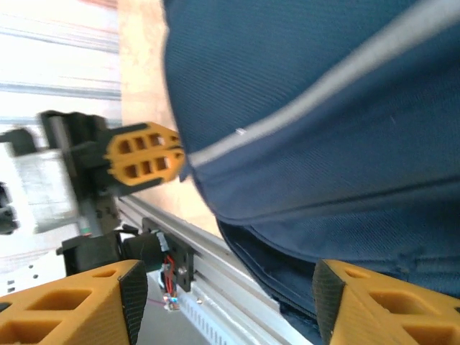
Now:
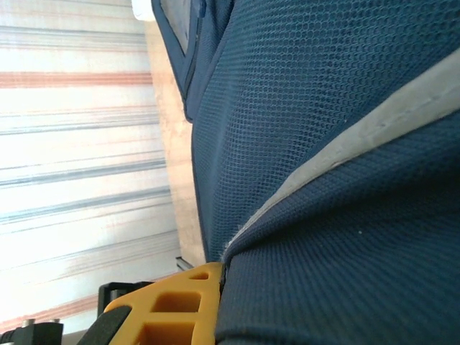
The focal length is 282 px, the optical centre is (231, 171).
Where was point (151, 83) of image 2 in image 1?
[115, 7]
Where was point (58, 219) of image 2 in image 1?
out of view
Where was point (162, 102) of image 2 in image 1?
[125, 29]
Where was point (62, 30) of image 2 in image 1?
out of view
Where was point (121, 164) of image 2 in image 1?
[71, 87]
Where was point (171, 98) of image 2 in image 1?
[138, 26]
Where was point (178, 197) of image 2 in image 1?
hidden
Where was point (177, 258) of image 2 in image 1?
hidden
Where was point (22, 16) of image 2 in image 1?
out of view
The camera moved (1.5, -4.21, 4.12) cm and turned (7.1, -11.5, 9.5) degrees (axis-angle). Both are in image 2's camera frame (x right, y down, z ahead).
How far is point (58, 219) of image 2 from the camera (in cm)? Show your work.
Same point in image 1: out of view, so can't triangulate
Estimated depth ≈ 63.6 cm
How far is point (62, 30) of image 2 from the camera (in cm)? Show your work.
Same point in image 1: out of view, so can't triangulate
Estimated depth ≈ 65.9 cm
